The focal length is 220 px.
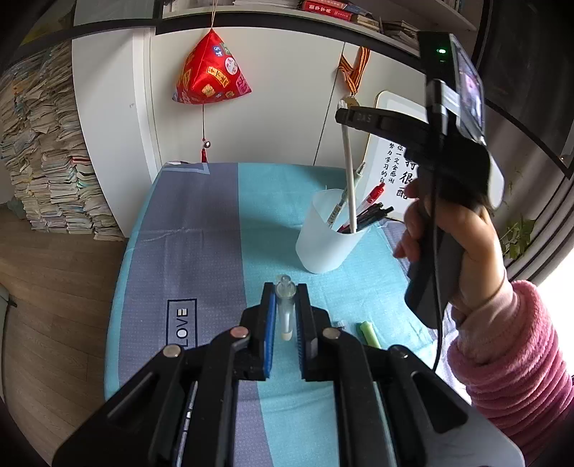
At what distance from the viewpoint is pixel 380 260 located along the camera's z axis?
0.34 meters

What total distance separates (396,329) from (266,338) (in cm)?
25.7

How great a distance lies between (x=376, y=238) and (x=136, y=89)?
671 mm

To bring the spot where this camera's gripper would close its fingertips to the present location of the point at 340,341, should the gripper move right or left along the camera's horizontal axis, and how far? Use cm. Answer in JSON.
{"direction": "right", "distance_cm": 2.0}

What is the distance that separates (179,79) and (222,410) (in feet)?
1.87

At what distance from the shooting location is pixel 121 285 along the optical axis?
0.23 meters

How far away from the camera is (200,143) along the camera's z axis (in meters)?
0.60

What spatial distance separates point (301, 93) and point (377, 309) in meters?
0.56

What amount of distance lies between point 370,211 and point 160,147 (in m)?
0.65

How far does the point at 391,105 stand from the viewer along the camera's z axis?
0.32 m

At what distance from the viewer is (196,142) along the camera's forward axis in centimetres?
59.0

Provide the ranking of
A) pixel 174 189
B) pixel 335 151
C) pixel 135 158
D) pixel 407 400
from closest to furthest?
pixel 407 400
pixel 174 189
pixel 135 158
pixel 335 151

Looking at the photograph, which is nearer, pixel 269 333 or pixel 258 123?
pixel 269 333

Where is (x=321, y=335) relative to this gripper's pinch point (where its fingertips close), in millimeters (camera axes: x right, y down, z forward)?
(13, 5, -51)

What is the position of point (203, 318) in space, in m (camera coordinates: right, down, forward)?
(-0.101, 0.098, 0.233)

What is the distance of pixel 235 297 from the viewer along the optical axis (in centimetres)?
26.0

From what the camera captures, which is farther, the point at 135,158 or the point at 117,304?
the point at 135,158

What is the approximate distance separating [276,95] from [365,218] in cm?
47.5

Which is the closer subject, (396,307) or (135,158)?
(396,307)

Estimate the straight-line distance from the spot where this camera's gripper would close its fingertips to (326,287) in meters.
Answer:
0.17

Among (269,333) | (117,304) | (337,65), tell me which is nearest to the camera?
(269,333)

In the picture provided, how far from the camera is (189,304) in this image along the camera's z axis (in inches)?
9.45

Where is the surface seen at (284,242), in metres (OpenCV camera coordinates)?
(-0.006, 0.012, 0.329)

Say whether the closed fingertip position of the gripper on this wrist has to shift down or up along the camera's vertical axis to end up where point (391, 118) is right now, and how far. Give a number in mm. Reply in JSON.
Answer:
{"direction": "up", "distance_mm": 105}

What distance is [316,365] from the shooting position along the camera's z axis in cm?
7.0

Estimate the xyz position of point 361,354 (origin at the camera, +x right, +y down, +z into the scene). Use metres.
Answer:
(0.026, 0.042, 0.066)

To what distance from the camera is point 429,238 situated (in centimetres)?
13.6
